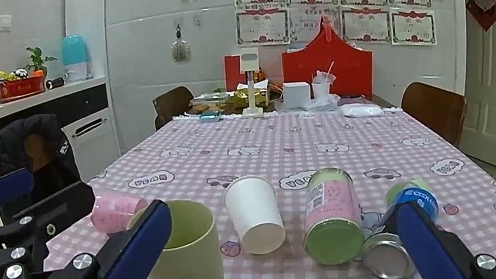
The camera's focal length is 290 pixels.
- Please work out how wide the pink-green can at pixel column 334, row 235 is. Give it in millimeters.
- Approx. 60 mm
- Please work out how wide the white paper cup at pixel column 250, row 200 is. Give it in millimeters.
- Approx. 58 mm
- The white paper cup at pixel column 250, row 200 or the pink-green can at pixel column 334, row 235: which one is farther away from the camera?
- The white paper cup
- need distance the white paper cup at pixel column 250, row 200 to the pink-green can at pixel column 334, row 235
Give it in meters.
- Approx. 0.111 m
